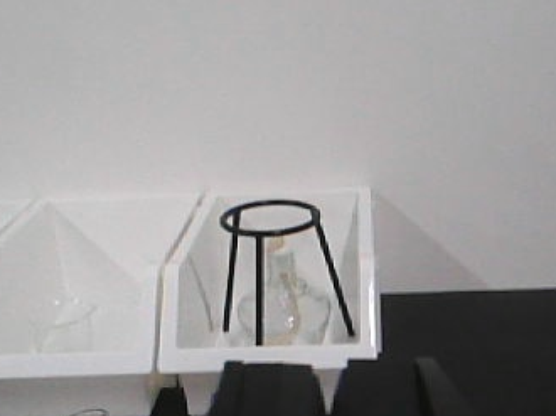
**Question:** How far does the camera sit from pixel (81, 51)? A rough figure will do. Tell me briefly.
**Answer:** About 0.75 m.

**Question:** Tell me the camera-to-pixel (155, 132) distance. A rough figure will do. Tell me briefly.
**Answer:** Depth: 0.77 m.

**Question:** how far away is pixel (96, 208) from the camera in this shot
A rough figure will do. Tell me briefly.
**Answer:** Somewhere near 0.79 m.

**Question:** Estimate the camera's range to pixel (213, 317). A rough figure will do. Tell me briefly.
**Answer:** Pixel (213, 317) sits about 0.73 m away.

